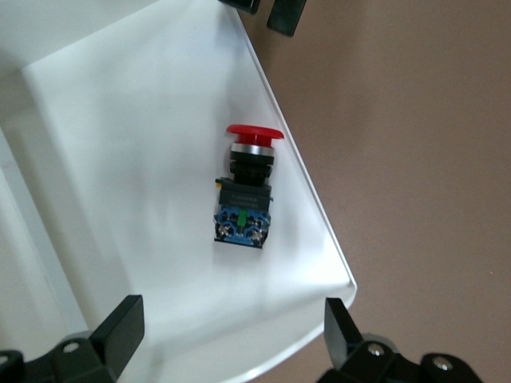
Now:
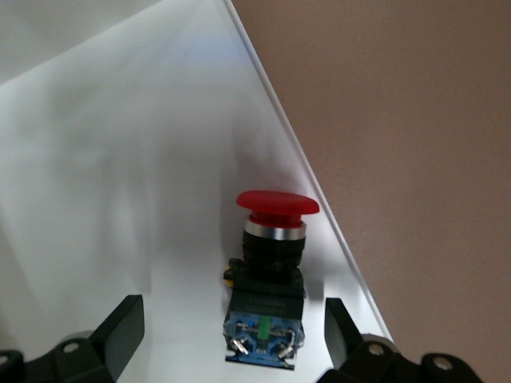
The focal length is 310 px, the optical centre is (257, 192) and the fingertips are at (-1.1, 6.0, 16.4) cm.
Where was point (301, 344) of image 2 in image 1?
[267, 230]
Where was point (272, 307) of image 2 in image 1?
[248, 201]
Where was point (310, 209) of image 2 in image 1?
[278, 135]
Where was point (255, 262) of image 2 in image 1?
[237, 170]
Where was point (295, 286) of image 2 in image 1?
[265, 189]
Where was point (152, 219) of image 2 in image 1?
[164, 154]
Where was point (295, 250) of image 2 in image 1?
[265, 163]
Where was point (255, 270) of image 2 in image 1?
[237, 177]
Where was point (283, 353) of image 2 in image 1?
[255, 236]
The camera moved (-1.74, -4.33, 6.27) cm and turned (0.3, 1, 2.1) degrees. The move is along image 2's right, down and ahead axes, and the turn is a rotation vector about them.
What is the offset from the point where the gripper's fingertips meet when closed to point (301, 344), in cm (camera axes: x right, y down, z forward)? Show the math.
In image 1: (267, 230)
Lens distortion: small
Corrected for the turn = (267, 230) rotated by (-0.3, -1, -2.1) degrees = (263, 231)
Parallax in y = 231 - 344 = -113 px
Pixels from centre = 231 - 192 = 39 px
Depth = (focal length * move down - pixels from centre * move ahead) / parallax = (310 * (-4.33) - 39 * 6.27) / (-113) = (-1342.3 - 244.53) / (-113) = -1586.83 / (-113) = 14.0 cm
Right of the camera = (x - centre x) * depth / focal length = (301 - 257) * 14.0 / 310 = 2.0 cm
Down from the camera = (y - centre y) * depth / focal length = (344 - 192) * 14.0 / 310 = 6.9 cm
From the fingertips = (right, down, depth) - fingertips = (2.0, 6.9, 14.0) - (-1.1, 6.0, 16.4) = (3.1, 0.9, -2.4) cm
Between the fingers? maybe
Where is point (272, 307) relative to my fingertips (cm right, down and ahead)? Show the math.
In image 1: (248, 201)
Lens distortion: small
Corrected for the turn = (248, 201) rotated by (-0.3, -1, -2.1) degrees = (243, 203)
Parallax in y = 203 - 307 = -104 px
Pixels from centre = 203 - 192 = 11 px
Depth = (focal length * move down - pixels from centre * move ahead) / parallax = (310 * (-4.33) - 11 * 6.27) / (-104) = (-1342.3 - 68.97) / (-104) = -1411.27 / (-104) = 13.6 cm
Right of the camera = (x - centre x) * depth / focal length = (272 - 257) * 13.6 / 310 = 0.7 cm
Down from the camera = (y - centre y) * depth / focal length = (307 - 192) * 13.6 / 310 = 5.0 cm
From the fingertips = (right, down, depth) - fingertips = (0.7, 5.0, 13.6) - (-1.1, 6.0, 16.4) = (1.8, -1.0, -2.8) cm
Between the fingers? maybe
